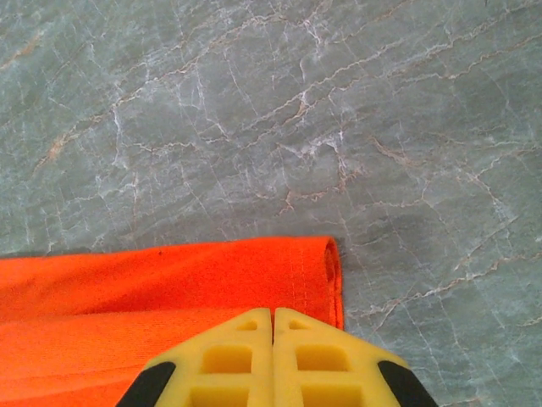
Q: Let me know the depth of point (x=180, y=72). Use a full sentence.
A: Measured from the camera, point (x=180, y=72) is 0.219 meters away.
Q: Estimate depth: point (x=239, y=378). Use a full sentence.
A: Point (x=239, y=378) lies at roughly 0.059 meters from the camera.
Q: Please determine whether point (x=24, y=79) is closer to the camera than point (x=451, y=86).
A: no
